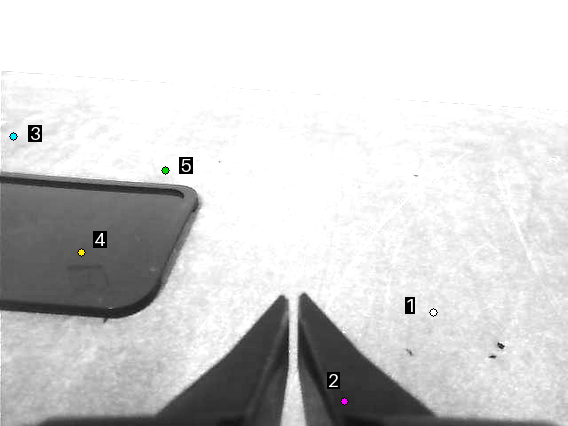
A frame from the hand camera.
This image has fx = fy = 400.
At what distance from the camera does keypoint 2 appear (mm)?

Approximately 70 millimetres.

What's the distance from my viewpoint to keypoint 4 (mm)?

The camera is 307 millimetres from keypoint 4.

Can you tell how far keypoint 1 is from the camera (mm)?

Roughly 282 millimetres.

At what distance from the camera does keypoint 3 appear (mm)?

Somewhere near 479 millimetres.

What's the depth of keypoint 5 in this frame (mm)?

About 433 millimetres.

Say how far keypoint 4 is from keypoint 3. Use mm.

Estimated: 272 millimetres.

